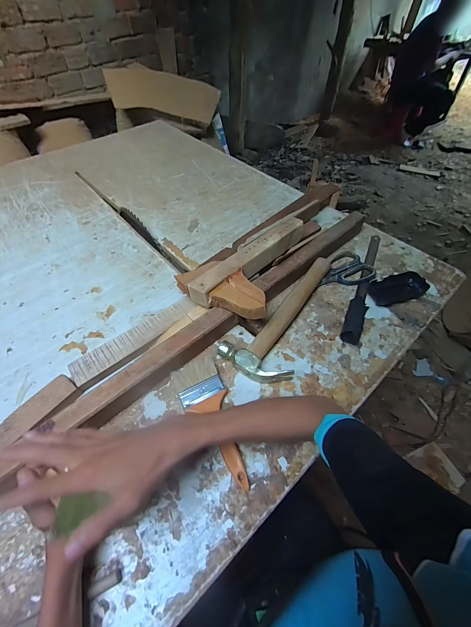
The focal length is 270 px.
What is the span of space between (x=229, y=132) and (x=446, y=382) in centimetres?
255.7

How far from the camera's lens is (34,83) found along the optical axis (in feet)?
4.667

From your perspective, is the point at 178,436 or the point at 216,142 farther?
the point at 216,142

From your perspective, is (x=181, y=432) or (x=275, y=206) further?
(x=275, y=206)

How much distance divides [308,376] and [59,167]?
0.992m

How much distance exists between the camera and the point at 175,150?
36.92 inches

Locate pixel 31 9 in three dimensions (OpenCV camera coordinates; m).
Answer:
(-1.002, -1.493, 1.309)

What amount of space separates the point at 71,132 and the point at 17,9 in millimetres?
508

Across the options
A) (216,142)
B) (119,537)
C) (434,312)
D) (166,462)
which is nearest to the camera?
(166,462)

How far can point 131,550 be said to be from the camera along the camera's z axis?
0.312 metres

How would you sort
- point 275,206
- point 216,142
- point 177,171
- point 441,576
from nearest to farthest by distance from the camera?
point 441,576
point 275,206
point 177,171
point 216,142

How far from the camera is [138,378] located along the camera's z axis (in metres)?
0.390

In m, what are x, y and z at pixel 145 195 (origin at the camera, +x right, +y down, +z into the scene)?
(-0.259, -0.341, 0.771)

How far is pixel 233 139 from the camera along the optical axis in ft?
8.214

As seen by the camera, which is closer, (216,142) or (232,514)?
(232,514)

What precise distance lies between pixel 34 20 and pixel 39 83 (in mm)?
253

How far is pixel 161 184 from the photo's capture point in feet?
2.654

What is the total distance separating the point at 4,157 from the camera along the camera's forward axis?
1214mm

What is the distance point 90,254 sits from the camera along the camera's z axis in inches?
24.34

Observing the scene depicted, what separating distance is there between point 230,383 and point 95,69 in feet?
6.958

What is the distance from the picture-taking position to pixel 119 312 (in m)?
0.517

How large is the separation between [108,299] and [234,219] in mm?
368

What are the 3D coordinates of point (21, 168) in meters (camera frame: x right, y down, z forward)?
(-0.684, -0.466, 0.855)
